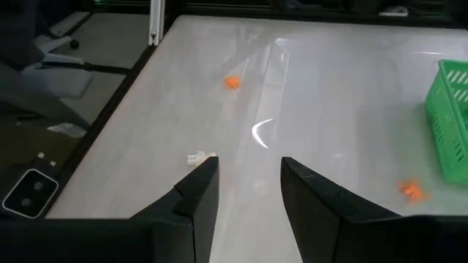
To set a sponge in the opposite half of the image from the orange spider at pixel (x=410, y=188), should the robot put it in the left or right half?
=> Left
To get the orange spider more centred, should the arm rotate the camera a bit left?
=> No
